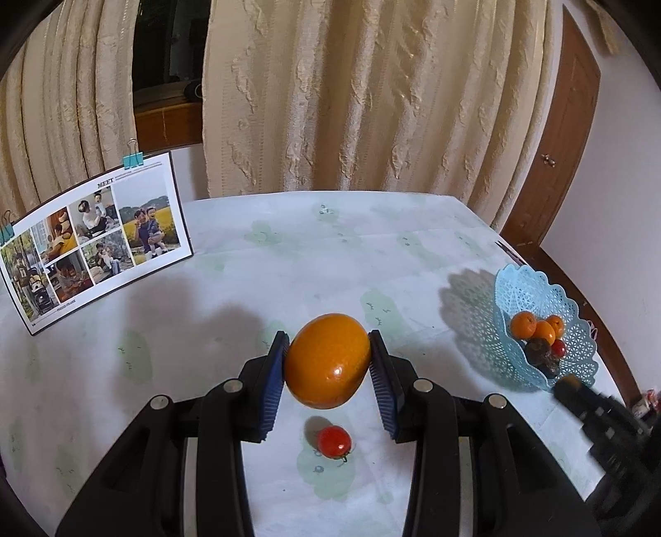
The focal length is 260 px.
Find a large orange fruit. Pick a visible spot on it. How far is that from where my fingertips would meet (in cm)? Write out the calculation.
Where the fingertips would meet: pixel (327, 339), depth ≈ 13.1 cm
Large orange fruit: pixel (326, 362), depth ≈ 9.5 cm
Ahead = object depth - fingertip depth = 9.5 - 13.1 = -3.6 cm
Right of the fingertips ≈ 0.0 cm
Down from the fingertips ≈ 0.0 cm
Straight-line distance = sqrt(ahead^2 + right^2 + down^2) = sqrt((-3.6)^2 + 0.0^2 + 0.0^2) = 3.6 cm
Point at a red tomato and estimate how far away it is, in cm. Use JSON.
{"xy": [334, 440], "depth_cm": 15.6}
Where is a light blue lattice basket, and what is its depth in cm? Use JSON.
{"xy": [521, 288], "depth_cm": 30.4}
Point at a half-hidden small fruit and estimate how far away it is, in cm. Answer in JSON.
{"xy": [524, 323], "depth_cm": 24.7}
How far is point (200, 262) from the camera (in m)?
0.30
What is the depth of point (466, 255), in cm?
39.1
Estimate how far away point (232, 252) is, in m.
0.32
